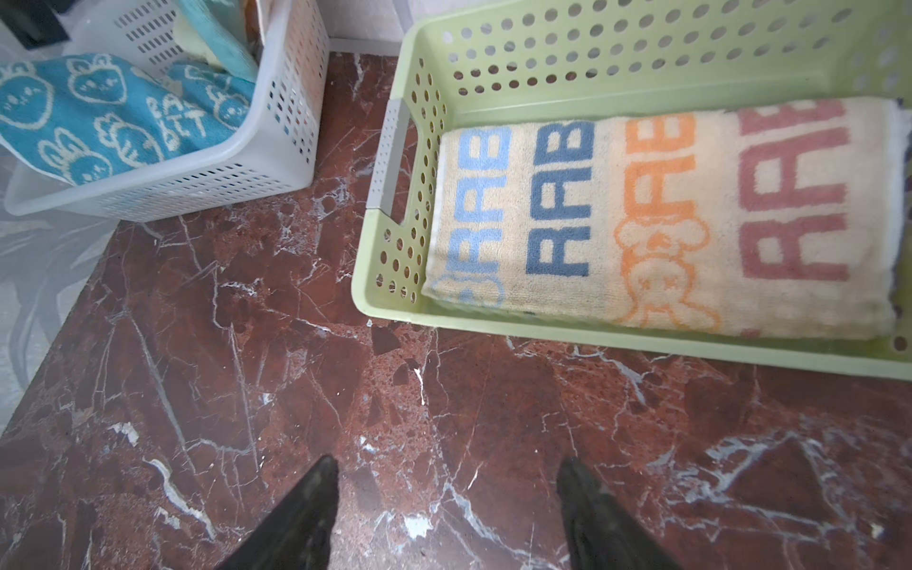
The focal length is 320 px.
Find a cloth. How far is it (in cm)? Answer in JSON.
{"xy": [723, 222], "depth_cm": 19.6}
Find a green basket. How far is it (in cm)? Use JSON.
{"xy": [530, 60], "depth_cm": 24.9}
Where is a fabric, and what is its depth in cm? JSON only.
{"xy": [226, 44], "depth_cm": 28.4}
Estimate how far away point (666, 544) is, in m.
0.19
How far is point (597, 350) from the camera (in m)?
0.22
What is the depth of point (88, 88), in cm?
31.3
